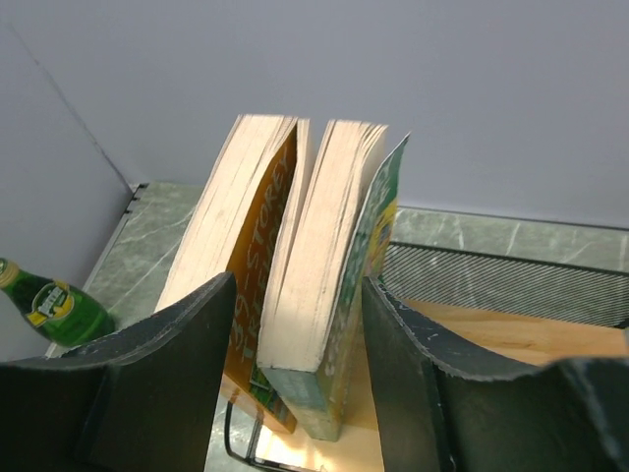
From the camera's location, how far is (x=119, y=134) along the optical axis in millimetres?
593

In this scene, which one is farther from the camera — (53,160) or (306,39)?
(53,160)

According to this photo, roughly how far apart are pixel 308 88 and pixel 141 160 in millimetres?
339

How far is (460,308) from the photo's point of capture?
345 mm

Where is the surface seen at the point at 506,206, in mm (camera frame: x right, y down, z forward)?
(298, -50, 590)

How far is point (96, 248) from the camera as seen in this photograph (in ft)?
2.09

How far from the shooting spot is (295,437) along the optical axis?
29.6 centimetres

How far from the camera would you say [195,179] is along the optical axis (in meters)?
0.67

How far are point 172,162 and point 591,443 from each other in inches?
26.49

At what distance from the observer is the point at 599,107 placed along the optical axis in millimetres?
417

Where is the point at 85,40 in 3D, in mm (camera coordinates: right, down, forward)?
(-275, -238, 459)

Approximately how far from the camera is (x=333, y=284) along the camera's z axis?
150 mm

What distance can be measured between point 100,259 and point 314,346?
589 mm

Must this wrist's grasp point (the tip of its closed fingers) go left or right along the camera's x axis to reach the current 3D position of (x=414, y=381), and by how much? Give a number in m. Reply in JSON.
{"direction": "right", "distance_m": 0.026}

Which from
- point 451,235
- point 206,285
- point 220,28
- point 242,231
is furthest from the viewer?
point 451,235

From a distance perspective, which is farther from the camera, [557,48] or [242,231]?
[557,48]

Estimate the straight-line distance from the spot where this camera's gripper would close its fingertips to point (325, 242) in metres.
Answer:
0.02

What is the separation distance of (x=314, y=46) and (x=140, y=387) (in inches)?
16.58

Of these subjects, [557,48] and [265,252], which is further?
[557,48]

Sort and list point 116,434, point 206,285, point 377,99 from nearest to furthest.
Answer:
point 116,434
point 206,285
point 377,99

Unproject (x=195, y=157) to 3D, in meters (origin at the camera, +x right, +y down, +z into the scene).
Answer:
(-0.190, -0.130, 0.618)

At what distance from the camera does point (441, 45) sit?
39.1 centimetres

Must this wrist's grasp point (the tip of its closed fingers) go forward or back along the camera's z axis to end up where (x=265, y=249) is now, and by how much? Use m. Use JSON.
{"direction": "forward", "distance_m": 0.035}

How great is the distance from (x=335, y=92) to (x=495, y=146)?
217mm

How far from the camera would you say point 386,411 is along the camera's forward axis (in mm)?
105

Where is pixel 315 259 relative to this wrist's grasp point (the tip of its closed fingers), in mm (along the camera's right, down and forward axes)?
(7, -9, 9)

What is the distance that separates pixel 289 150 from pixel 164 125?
0.43 meters
